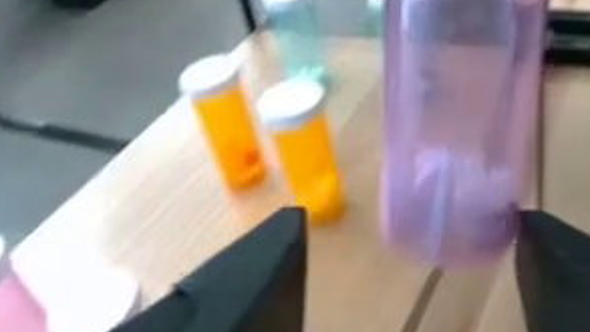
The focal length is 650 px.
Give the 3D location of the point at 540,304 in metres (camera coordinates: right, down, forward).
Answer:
(0.036, 0.020, 0.093)

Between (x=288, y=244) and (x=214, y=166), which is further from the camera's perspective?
(x=214, y=166)

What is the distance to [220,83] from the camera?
0.29m

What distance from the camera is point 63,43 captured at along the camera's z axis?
3.07 metres

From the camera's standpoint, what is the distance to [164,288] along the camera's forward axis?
282 millimetres

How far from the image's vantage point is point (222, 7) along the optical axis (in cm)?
298.7

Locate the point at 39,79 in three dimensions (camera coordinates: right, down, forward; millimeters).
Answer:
(-1061, -367, 2835)

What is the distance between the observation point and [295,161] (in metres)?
0.27

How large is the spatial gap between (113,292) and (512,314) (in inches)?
10.99

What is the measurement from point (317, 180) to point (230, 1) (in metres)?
2.87

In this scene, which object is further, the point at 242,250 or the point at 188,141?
the point at 188,141

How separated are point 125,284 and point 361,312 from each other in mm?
89

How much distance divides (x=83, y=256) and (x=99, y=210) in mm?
30

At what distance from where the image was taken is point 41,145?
7.862ft

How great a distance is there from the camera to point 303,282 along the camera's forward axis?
0.10m

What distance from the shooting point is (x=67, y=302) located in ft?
0.67

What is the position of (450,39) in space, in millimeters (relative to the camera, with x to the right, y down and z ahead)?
(23, -19, 94)

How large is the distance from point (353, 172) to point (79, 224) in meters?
0.14

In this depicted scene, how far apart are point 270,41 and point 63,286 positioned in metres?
0.21

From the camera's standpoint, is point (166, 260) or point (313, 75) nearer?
point (166, 260)

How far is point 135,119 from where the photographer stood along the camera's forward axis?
7.797 feet

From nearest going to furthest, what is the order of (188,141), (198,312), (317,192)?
(198,312) → (317,192) → (188,141)

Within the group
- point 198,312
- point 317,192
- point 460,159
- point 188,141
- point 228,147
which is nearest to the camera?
point 198,312
